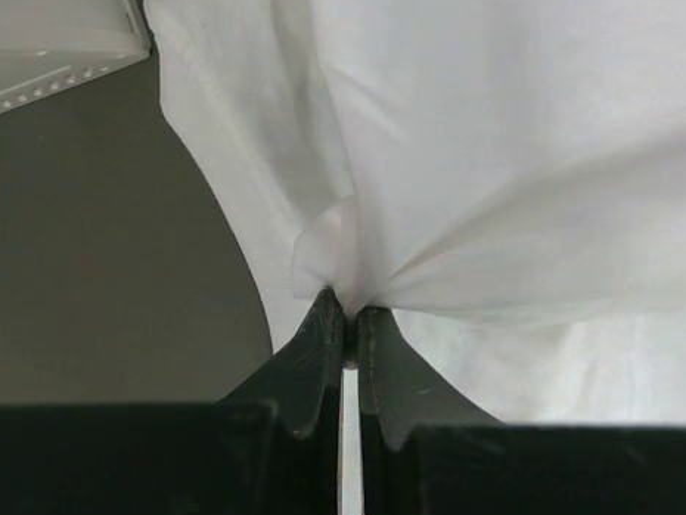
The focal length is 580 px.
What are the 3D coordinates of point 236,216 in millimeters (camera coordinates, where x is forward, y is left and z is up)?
(188, 35, 14)

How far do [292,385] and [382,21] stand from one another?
11.2 centimetres

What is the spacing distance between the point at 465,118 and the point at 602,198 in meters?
0.044

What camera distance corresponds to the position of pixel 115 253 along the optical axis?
0.675 feet

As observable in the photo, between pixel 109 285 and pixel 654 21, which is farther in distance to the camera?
pixel 109 285

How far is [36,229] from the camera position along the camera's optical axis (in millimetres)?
209

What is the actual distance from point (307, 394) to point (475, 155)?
0.105 m

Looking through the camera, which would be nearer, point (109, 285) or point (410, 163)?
point (410, 163)

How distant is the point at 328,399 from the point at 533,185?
0.107m

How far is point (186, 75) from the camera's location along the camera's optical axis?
17.3 cm

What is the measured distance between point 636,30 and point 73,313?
0.687 feet

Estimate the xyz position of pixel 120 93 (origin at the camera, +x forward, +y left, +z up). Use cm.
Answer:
(18.6, 7.3, 5.4)

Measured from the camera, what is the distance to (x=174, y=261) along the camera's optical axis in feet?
0.665

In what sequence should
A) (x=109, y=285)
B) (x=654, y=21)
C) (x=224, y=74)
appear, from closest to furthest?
(x=654, y=21)
(x=224, y=74)
(x=109, y=285)

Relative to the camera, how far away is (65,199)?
7.97 inches

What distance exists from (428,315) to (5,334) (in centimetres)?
16.6

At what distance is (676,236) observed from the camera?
0.159m

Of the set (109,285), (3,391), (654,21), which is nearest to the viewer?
(654,21)

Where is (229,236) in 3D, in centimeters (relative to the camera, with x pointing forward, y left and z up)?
(19.6, 3.8, 0.7)

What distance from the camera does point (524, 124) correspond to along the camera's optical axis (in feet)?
0.528

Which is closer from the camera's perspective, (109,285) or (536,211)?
(536,211)

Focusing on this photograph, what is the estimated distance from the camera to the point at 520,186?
0.163 m

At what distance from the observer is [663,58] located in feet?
0.494
